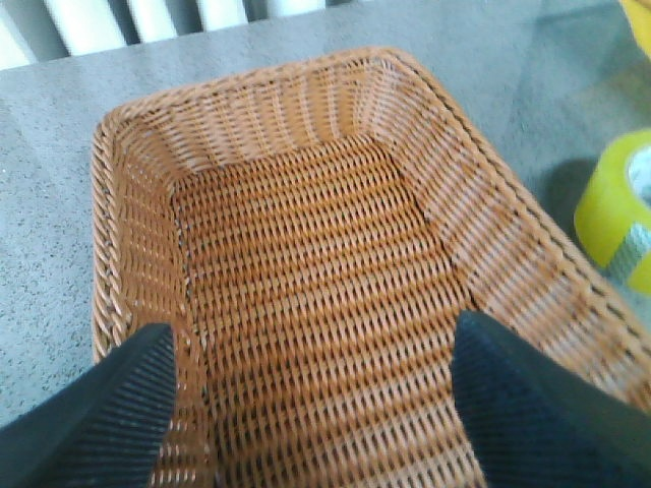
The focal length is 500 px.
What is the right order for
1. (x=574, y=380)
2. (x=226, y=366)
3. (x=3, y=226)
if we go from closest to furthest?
(x=574, y=380) → (x=226, y=366) → (x=3, y=226)

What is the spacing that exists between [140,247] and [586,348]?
9.91 inches

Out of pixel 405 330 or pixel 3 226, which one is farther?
pixel 3 226

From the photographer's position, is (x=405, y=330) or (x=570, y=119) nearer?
(x=405, y=330)

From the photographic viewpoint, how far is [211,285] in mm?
328

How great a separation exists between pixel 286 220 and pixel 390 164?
9.5cm

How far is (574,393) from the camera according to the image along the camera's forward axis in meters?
0.077

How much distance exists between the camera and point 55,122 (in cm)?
46.9

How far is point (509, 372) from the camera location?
88 mm

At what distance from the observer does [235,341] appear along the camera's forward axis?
30.3 cm

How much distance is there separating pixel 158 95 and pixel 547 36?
1.317 ft

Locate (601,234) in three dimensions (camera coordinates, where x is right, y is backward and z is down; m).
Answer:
(0.179, -0.327, 0.008)

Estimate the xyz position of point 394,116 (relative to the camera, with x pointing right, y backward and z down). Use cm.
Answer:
(5.4, -39.4, -8.3)

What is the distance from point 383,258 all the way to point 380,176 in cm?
7.6

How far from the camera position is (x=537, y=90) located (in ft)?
1.526

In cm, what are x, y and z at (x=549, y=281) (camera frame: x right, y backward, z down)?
(11.9, -26.8, 3.2)

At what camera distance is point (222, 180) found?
38.9cm

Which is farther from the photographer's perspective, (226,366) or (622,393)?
(226,366)

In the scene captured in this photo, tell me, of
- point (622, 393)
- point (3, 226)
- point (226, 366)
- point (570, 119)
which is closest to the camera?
point (622, 393)

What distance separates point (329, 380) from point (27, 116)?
39.2cm

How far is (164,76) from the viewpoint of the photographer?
0.507 metres

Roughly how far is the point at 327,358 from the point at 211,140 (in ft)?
0.642

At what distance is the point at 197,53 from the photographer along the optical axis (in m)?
0.535
